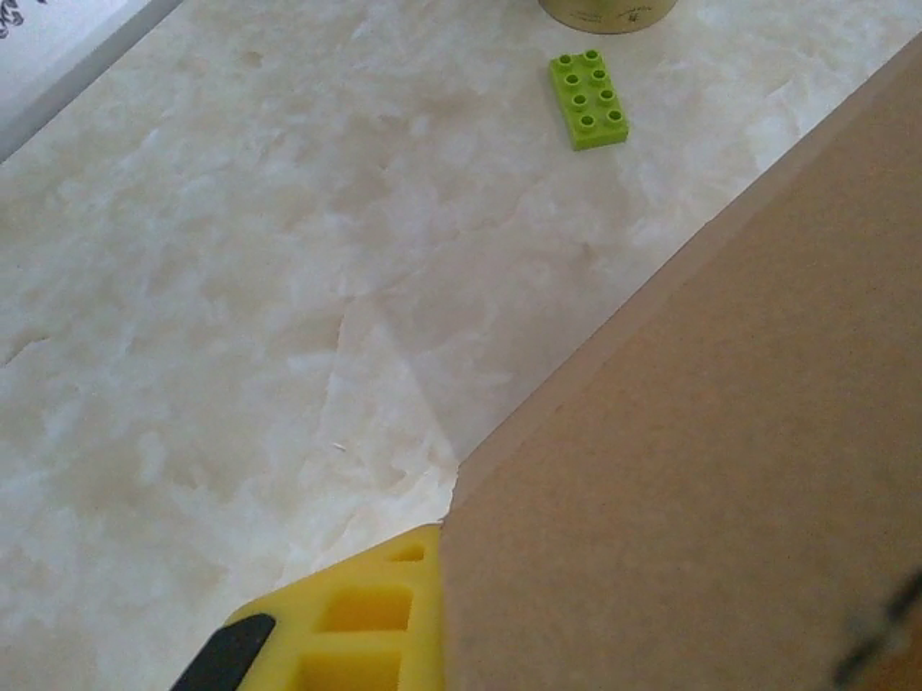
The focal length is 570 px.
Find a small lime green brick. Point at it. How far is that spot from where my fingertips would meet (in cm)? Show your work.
Where the fingertips would meet: pixel (456, 557), depth ≈ 9.4 cm
Small lime green brick: pixel (591, 107), depth ≈ 32.7 cm
Ahead = object depth − fingertip depth = 32.7 − 9.4 = 23.3 cm
Right of the fingertips ≈ 8.0 cm
Down from the fingertips ≈ -17.5 cm
Distance = √(ahead² + right² + down²) = √(23.3² + 8.0² + (-17.5)²) = 30.2 cm
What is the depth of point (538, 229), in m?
0.311
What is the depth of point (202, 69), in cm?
37.4
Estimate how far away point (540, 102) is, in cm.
34.3
